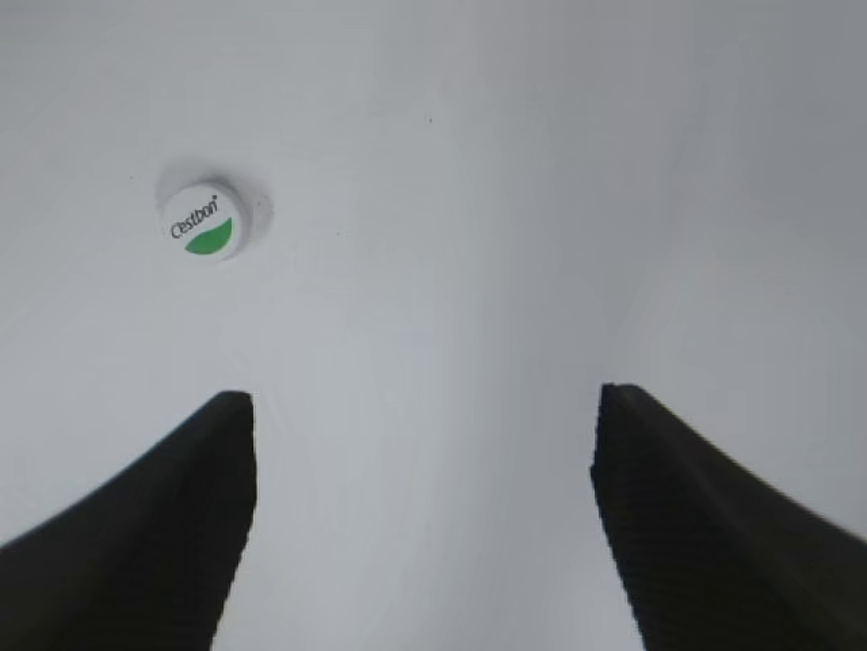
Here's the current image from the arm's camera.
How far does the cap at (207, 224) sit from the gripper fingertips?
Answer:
about 15 centimetres
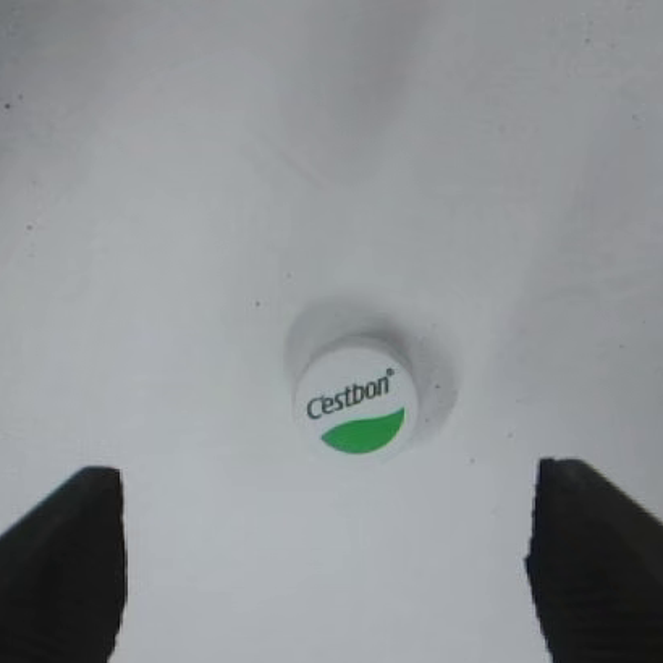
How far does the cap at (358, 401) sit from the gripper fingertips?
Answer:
about 6 centimetres
